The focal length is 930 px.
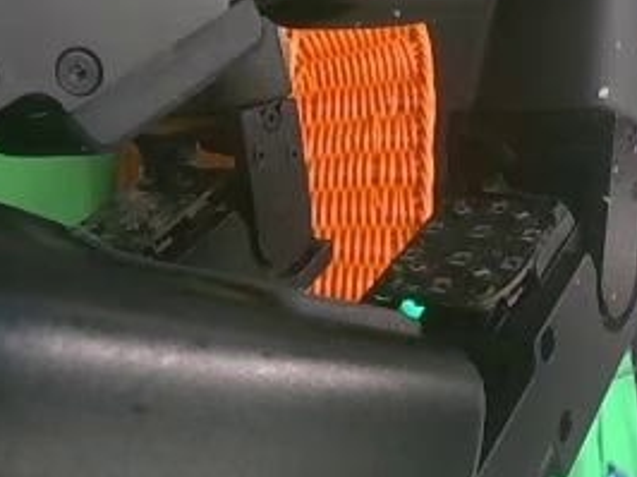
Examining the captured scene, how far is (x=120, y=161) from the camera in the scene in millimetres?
413

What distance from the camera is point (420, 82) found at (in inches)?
22.07

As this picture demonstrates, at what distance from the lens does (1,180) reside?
353mm

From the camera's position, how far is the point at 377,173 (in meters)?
0.538

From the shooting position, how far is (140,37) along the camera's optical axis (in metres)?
0.106

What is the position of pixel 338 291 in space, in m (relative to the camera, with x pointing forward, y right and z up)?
(0.508, 0.012, -0.027)

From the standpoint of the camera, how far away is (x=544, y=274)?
13.0cm

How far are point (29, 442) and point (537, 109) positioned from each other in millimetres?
94

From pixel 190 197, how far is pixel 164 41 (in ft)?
0.208

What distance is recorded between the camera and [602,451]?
947mm

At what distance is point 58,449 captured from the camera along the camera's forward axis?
74mm

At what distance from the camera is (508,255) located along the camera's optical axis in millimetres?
129

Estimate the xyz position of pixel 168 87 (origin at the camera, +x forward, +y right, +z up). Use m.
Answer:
(0.112, -0.017, 0.018)

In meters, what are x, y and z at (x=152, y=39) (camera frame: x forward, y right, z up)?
(0.107, -0.018, 0.022)
